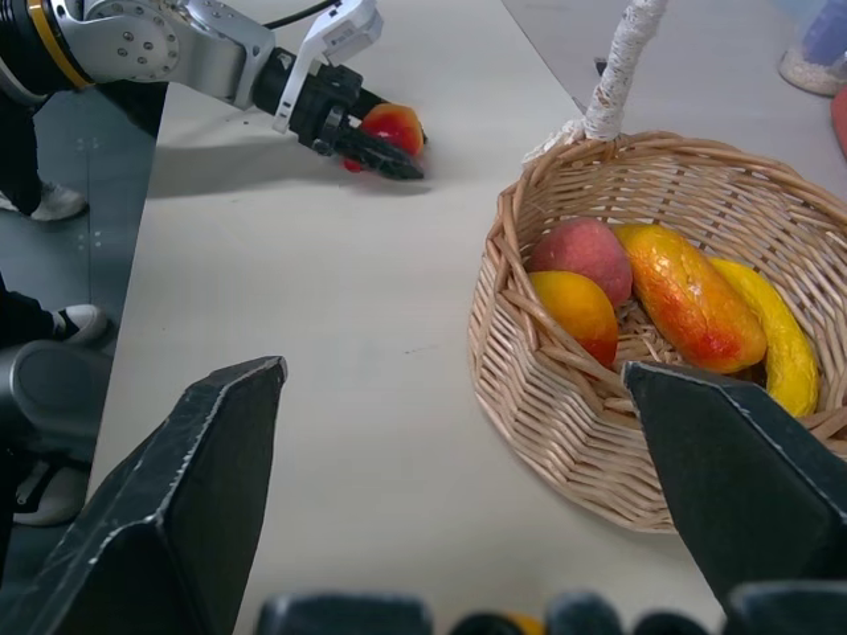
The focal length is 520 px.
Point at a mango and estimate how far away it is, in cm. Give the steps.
Pixel: (692, 304)
Opposite edges: (621, 225), (747, 367)
Span in pixels = √((747 − 621)² + (367 − 225)²) = 190 px
True span ≈ 11.0 cm
Distance = focal length × true span / span in pixels = 520 × 11.0 / 190 = 30.1 cm
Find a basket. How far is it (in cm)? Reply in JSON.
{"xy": [563, 410], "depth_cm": 22.3}
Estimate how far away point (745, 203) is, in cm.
30.2
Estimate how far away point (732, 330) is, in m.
0.285
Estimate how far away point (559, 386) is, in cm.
21.5
